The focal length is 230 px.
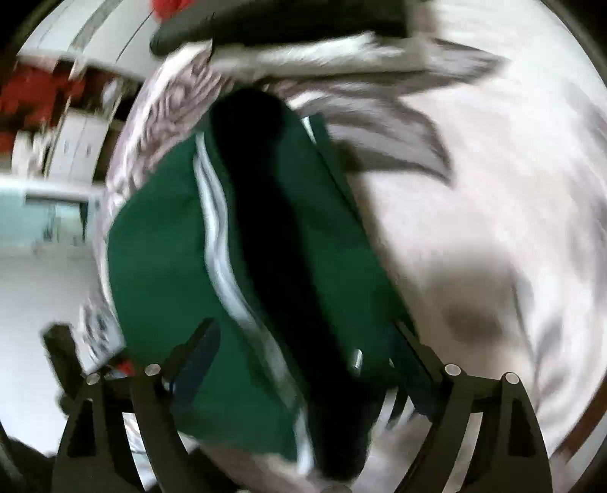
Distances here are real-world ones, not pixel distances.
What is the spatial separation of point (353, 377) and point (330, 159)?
15.1cm

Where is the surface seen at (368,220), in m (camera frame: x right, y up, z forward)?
(0.054, 0.030, 0.183)

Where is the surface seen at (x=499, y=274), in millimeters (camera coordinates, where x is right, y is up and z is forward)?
(151, -12, 131)

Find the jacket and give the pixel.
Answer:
[163, 258]

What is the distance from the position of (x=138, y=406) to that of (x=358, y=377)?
0.423ft

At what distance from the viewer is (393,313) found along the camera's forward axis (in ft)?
0.433

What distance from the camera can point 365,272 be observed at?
5.58 inches

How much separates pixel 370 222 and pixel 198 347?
0.154m

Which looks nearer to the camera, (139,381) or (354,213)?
(139,381)

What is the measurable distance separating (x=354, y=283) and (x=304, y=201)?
0.211 ft

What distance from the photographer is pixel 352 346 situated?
0.138 metres

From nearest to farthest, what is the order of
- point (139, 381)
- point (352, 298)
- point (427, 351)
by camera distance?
point (139, 381), point (427, 351), point (352, 298)

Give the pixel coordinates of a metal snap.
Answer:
(356, 358)

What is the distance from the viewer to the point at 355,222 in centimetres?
14.5

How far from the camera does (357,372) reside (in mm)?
136

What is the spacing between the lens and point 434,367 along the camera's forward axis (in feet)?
0.229

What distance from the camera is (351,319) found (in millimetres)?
141

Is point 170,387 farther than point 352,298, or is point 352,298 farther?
point 352,298

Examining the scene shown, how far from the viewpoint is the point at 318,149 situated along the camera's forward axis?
0.520ft
